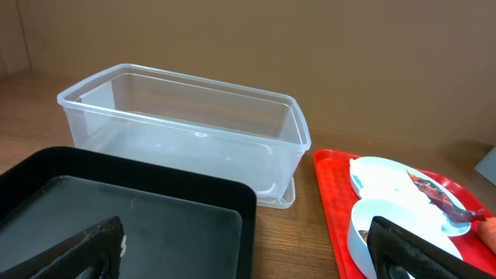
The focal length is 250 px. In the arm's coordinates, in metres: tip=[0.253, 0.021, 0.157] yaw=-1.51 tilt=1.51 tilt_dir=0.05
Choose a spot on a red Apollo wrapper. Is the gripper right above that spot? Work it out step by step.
Red Apollo wrapper: at (460, 215)
Spot straight below the gripper: below the picture
Error right in the picture: about 0.351 m
Error up in the picture: about 0.202 m
Picture right, in the arm's axes = (cos(yaw), sin(yaw)) = (cos(-1.51), sin(-1.51)) = (0.061, -0.998)
Picture up, in the arm's axes = (-sin(yaw), cos(yaw)) = (0.998, 0.061)
Move = error right * picture right + error up * picture up = 0.351 * (0.061, -0.998) + 0.202 * (0.998, 0.061) = (0.223, -0.338) m
Target = tip + move = (0.253, 0.021) + (0.223, -0.338) = (0.476, -0.317) m
Distance to move = sqrt(0.223^2 + (-0.338)^2) = 0.405 m
Lined up (within 0.02 m)? 0.405 >= 0.02, so no
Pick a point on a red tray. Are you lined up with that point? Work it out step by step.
Red tray: at (331, 160)
Spot straight below the gripper: below the picture
Error right in the picture: about 0.198 m
Error up in the picture: about 0.343 m
Picture right, in the arm's axes = (cos(yaw), sin(yaw)) = (cos(-1.51), sin(-1.51)) = (0.061, -0.998)
Picture up, in the arm's axes = (-sin(yaw), cos(yaw)) = (0.998, 0.061)
Move = error right * picture right + error up * picture up = 0.198 * (0.061, -0.998) + 0.343 * (0.998, 0.061) = (0.354, -0.177) m
Target = tip + move = (0.253, 0.021) + (0.354, -0.177) = (0.607, -0.156) m
Distance to move = sqrt(0.354^2 + (-0.177)^2) = 0.396 m
Lined up (within 0.02 m)? 0.396 >= 0.02, so no
